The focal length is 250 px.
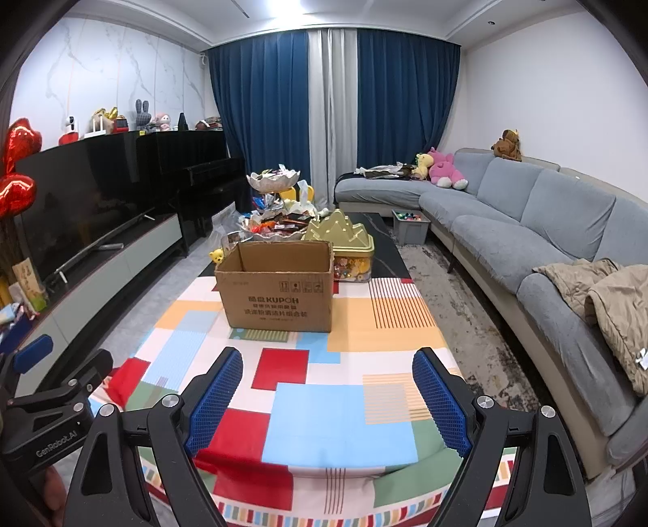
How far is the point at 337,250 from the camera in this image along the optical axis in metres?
0.656

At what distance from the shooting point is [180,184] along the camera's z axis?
5.323 feet

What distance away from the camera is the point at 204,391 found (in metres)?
0.077

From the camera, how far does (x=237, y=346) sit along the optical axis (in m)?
0.489

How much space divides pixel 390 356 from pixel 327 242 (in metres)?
0.287

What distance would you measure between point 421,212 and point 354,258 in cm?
164.9

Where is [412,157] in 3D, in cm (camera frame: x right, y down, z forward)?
(100.4, -143.0, 256.9)

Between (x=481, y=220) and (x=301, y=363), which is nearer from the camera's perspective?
(x=301, y=363)

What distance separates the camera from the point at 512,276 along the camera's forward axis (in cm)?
80.0

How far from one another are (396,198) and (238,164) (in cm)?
179.7

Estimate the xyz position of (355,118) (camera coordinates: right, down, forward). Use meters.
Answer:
(0.318, -1.828, 2.420)

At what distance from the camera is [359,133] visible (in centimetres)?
249.9

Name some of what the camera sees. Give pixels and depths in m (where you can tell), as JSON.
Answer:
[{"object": "open brown cardboard box", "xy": [280, 288], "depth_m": 0.473}, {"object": "gold mountain-lidded candy tin", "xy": [344, 247], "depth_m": 0.657}, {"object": "colourful patchwork tablecloth", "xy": [336, 389], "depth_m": 0.401}, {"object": "grey sofa", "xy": [527, 243], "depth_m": 0.923}, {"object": "tan jacket", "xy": [608, 296]}]

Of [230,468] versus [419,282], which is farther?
[419,282]

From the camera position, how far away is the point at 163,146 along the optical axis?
1.502 m

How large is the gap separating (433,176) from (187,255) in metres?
2.481

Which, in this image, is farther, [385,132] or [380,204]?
[385,132]

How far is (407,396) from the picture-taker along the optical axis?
0.379 m
